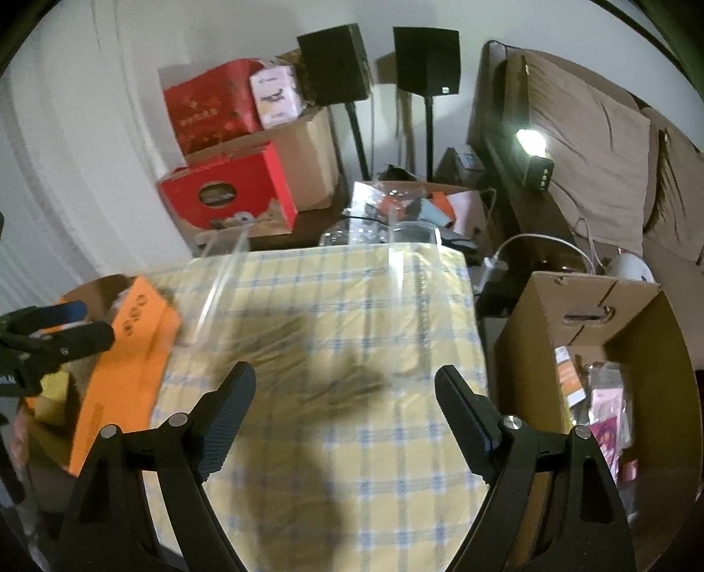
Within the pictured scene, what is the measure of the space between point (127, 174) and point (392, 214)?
0.632 metres

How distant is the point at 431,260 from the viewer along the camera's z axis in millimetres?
322

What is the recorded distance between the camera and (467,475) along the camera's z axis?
0.169m

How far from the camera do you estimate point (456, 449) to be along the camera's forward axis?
0.186m

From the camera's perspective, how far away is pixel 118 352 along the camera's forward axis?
195 mm

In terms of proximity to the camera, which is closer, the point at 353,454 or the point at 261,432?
the point at 353,454

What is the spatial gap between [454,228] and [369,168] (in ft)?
1.523

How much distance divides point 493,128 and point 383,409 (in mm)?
925

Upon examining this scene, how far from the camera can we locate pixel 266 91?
0.513 metres

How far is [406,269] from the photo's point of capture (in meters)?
0.319

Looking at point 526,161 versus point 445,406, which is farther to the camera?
point 526,161

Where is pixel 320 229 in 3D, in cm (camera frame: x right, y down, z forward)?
(-6.3, -16.2, 68.8)

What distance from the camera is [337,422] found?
0.721 ft

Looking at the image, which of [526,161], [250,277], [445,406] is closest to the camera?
[445,406]

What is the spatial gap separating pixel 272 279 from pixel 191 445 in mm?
291

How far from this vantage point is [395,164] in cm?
97.6

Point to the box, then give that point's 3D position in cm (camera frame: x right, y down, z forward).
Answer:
(128,357), at (-22.3, 6.7, 20.7)

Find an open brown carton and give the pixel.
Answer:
[585,334]

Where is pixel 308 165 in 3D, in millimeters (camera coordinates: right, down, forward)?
(-92, -322, 632)
